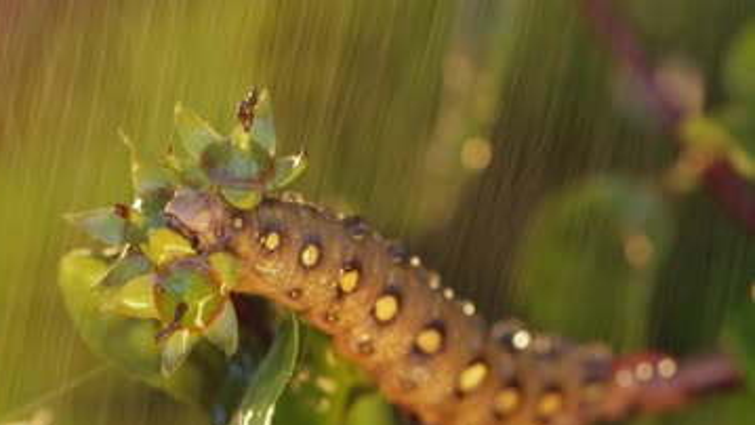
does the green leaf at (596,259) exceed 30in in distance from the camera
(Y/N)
N
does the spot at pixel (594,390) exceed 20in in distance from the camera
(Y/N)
N
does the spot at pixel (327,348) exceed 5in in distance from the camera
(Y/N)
Y
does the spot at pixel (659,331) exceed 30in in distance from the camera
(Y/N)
N
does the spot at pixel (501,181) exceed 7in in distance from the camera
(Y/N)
Y
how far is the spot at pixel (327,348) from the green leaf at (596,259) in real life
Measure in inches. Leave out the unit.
2.7
